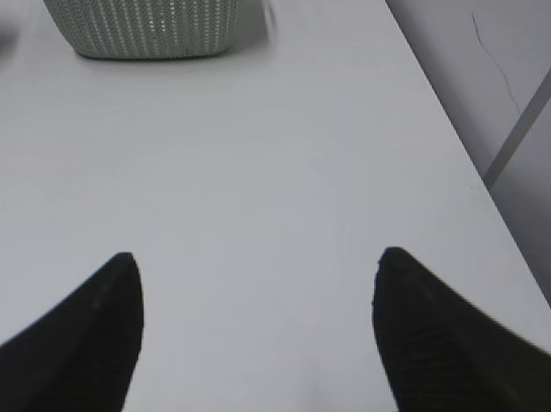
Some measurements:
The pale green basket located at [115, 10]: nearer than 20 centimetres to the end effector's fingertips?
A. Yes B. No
B.
